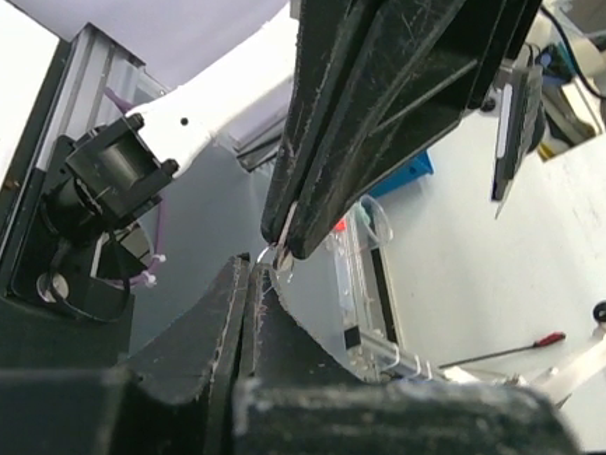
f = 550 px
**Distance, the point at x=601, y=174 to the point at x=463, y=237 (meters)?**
~0.625 meters

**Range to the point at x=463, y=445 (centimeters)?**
~3.2 centimeters

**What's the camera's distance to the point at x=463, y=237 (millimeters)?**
~2633 millimeters

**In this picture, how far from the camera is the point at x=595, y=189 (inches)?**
~91.3 inches

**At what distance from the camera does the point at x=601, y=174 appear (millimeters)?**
~2326 millimeters

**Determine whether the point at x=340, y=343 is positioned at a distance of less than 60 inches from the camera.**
yes

